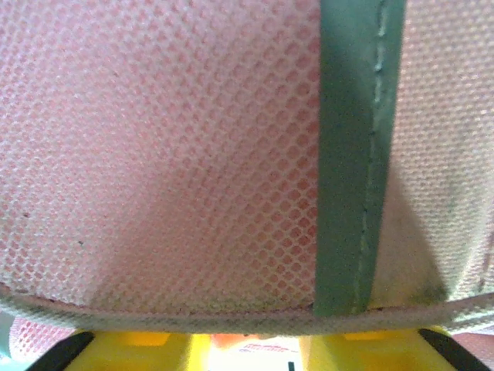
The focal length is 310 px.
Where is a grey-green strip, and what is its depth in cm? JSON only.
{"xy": [359, 154], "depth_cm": 5.7}
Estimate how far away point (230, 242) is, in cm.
6.4
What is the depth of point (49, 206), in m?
0.064
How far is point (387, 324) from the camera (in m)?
0.064
